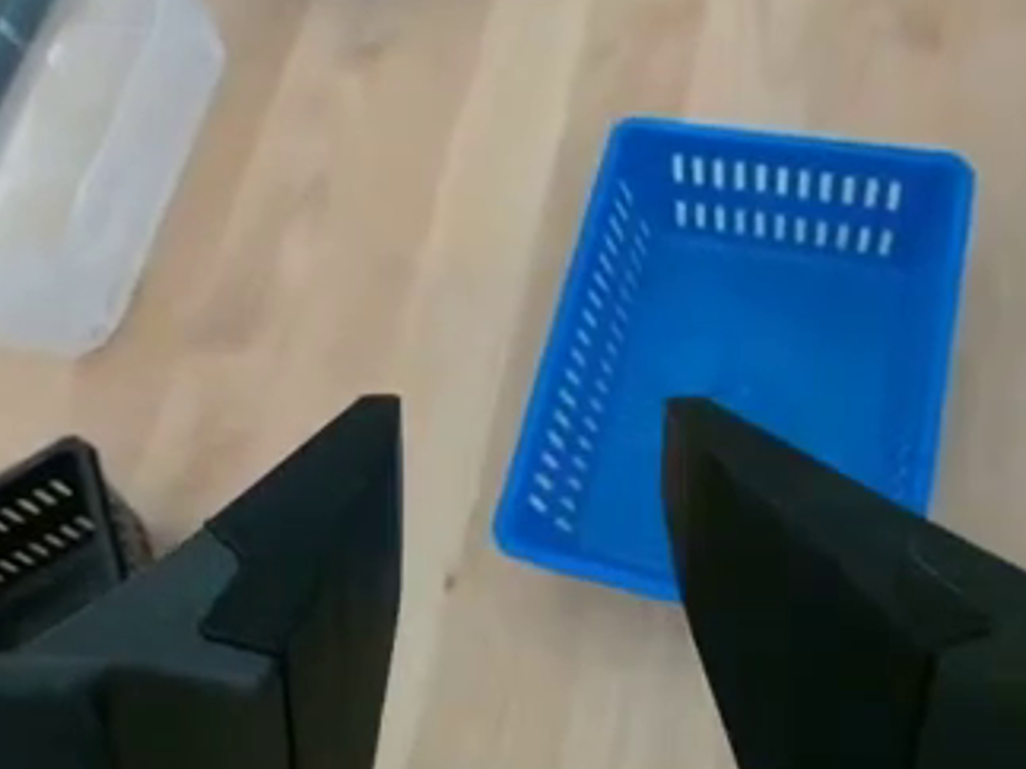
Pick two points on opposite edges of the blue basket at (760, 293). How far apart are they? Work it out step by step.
Real size ≈ 11.2 cm
Opposite edges: (551, 340), (944, 396)
Size in pixels = √((944 - 551)² + (396 - 340)²) = 397 px
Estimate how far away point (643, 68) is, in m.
0.426
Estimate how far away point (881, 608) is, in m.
0.063
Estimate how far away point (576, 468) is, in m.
0.341
